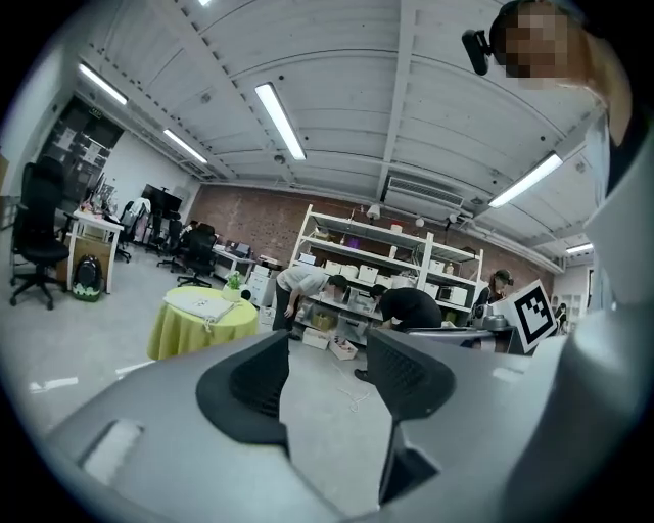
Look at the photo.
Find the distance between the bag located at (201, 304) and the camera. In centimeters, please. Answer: 60.7 cm or so.
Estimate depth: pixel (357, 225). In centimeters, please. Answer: About 232.3 cm from the camera.
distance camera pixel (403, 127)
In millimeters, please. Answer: Depth: 1417 mm.
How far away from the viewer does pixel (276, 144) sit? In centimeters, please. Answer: 235.4 cm or so.
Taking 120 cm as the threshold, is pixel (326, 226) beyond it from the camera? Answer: yes
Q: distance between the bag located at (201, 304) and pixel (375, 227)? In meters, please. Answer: 2.217 m
